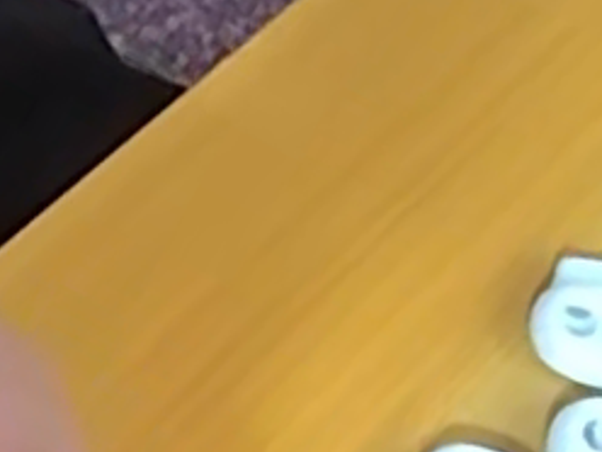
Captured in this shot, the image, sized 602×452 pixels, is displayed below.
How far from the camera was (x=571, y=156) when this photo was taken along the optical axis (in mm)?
228

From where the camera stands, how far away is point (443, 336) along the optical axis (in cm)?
21.3

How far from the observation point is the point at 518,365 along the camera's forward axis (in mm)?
213

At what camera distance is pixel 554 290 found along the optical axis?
21.4 centimetres

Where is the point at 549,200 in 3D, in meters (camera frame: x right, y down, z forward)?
(0.038, -0.004, 0.225)

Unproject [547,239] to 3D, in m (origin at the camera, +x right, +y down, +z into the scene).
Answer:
(0.037, 0.002, 0.222)

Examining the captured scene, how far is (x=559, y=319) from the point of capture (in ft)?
0.698

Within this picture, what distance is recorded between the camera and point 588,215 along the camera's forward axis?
22.5cm

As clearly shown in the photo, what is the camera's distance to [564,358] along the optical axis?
211mm

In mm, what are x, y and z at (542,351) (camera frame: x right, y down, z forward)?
(35, 18, 212)

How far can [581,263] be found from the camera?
0.217 metres

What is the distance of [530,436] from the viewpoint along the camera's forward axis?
0.684ft

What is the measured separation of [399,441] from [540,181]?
0.157ft
